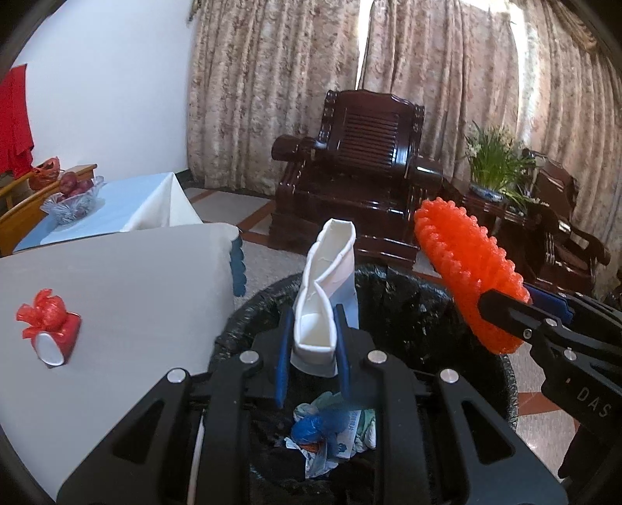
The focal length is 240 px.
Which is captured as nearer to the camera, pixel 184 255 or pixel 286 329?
pixel 286 329

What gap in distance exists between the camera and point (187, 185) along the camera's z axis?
2.263 metres

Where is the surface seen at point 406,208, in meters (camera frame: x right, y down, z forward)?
(0.446, -0.226, 1.070)

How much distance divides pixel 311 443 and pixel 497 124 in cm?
214.6

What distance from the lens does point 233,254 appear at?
52.1 cm

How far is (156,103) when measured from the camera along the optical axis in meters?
1.566

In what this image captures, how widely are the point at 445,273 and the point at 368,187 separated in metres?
1.394

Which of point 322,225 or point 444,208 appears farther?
point 322,225

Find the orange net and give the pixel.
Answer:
(467, 272)

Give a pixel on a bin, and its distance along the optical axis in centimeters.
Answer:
[428,302], 30.6 centimeters

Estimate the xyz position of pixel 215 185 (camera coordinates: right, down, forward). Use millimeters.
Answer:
(-991, -710, 2226)

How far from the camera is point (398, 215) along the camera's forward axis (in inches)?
42.02

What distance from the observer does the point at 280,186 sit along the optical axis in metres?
1.215

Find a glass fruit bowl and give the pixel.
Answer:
(73, 198)

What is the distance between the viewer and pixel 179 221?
90.4 centimetres

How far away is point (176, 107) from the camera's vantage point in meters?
1.824

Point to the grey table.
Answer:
(136,291)

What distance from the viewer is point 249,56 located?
1.518 meters

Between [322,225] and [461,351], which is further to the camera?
[322,225]

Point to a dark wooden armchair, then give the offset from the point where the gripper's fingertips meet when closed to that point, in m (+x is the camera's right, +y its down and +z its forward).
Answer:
(361,175), offset (0.337, -0.594, 1.453)

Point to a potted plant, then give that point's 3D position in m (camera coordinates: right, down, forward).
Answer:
[493,163], at (1.006, -0.514, 0.976)

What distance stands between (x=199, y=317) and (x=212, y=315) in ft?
0.056

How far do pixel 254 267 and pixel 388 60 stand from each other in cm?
172.7
